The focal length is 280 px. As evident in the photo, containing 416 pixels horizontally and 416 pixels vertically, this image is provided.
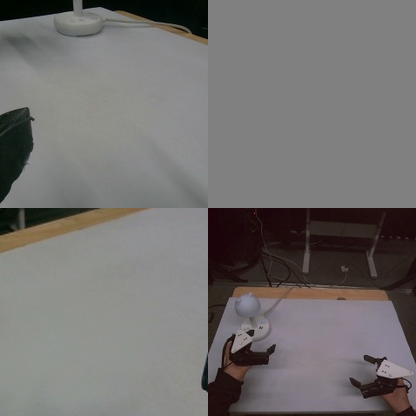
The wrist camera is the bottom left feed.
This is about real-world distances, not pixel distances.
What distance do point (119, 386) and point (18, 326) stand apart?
0.12m

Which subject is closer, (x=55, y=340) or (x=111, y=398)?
(x=111, y=398)

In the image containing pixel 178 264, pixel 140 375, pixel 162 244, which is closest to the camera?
pixel 140 375

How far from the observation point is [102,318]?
1.037 feet

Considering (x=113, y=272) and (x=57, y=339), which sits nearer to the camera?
(x=57, y=339)

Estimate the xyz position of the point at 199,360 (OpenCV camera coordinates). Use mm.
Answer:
(87, 47, 288)

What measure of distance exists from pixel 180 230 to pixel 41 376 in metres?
0.39

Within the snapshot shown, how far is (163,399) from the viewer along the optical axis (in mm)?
246

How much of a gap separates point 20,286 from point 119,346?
14.8cm

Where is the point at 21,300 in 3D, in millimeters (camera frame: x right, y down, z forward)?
(-97, -14, 322)

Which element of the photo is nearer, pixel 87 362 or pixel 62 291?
pixel 87 362

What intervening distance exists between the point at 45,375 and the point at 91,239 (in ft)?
0.93

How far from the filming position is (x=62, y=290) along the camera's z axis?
34.8cm

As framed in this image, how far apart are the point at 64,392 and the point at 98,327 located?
0.09 metres

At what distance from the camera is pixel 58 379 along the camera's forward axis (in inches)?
9.59

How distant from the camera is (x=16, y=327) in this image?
285 mm

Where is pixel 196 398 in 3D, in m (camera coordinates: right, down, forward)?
(0.075, 0.072, 0.253)

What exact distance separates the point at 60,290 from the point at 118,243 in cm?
16.1

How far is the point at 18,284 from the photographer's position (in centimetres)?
34.6

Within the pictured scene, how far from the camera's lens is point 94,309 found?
1.075 ft

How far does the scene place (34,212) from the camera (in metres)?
2.12

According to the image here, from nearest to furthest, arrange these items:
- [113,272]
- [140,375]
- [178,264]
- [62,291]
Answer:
[140,375]
[62,291]
[113,272]
[178,264]

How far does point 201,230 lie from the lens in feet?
1.76
